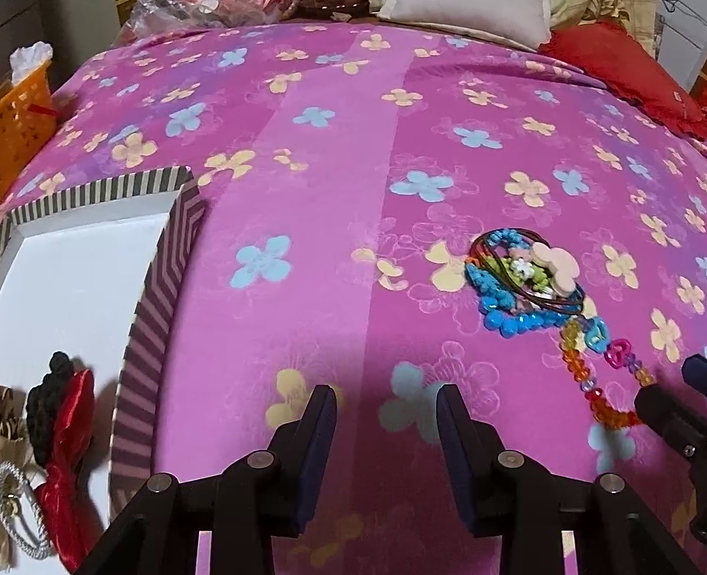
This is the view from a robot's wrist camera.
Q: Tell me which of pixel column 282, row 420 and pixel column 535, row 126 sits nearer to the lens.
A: Pretty sure it's pixel column 282, row 420.
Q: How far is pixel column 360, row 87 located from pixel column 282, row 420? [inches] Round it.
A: Around 12 inches.
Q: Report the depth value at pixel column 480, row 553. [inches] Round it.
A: 4 inches.
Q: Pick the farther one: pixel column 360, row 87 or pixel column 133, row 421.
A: My answer is pixel column 360, row 87.
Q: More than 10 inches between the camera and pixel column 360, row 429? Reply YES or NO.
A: NO
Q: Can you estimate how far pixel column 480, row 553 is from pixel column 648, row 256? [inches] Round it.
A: 10 inches
